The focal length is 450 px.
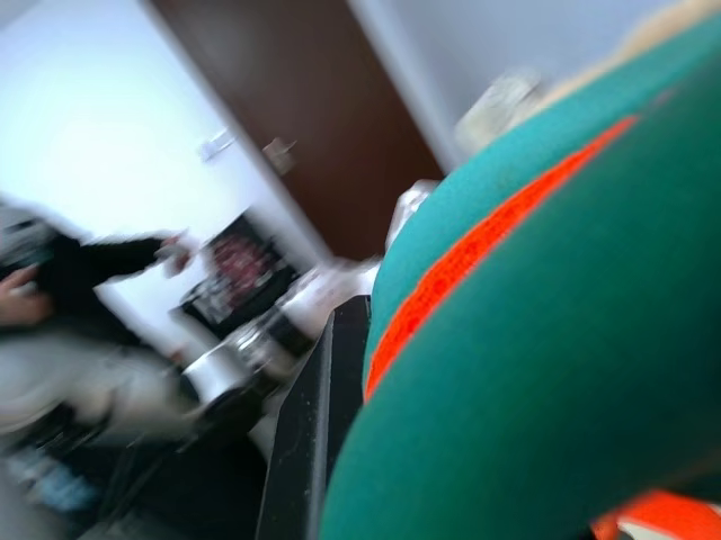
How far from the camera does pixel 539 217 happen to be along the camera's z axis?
0.053 meters

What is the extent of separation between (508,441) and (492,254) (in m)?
0.022

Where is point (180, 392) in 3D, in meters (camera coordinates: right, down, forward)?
(-0.163, 0.115, 0.416)

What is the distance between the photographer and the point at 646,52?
0.211ft

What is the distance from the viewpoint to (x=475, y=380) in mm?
50

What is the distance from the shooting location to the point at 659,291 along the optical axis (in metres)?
0.047

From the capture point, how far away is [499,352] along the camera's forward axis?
50 millimetres

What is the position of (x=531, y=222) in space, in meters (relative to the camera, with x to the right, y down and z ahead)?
(0.021, -0.006, 0.054)

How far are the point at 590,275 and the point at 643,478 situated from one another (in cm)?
2.9

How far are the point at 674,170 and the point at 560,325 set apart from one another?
2.0 cm

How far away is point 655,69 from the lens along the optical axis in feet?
0.194

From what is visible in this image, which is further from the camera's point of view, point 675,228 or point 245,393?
point 245,393

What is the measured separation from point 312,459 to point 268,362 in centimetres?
35.7

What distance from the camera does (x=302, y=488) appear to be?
6.2 centimetres

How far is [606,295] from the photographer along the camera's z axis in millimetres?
48

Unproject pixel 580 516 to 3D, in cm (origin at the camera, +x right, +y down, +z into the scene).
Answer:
(2.8, 3.0, 5.4)

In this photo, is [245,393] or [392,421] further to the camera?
[245,393]

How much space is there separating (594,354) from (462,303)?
1.5 cm

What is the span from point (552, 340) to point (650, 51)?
4.7 cm

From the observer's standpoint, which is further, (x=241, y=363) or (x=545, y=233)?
(x=241, y=363)

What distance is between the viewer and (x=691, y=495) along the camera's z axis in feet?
0.219
